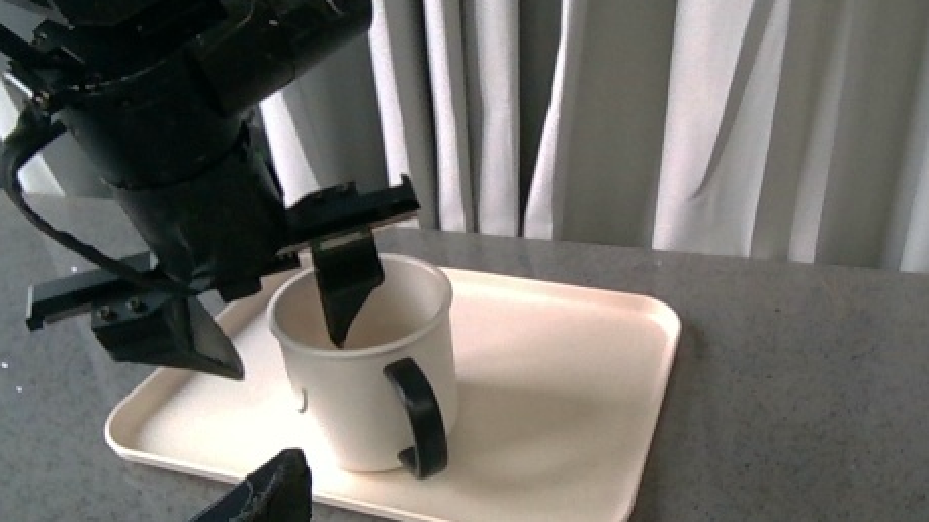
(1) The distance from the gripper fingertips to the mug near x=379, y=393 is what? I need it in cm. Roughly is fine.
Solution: From the end effector fingertips to the mug near x=379, y=393 it is 31 cm.
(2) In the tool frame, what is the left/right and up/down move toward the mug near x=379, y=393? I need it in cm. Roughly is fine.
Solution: The alignment correction needed for the mug near x=379, y=393 in the end effector's frame is 11 cm left and 17 cm down.
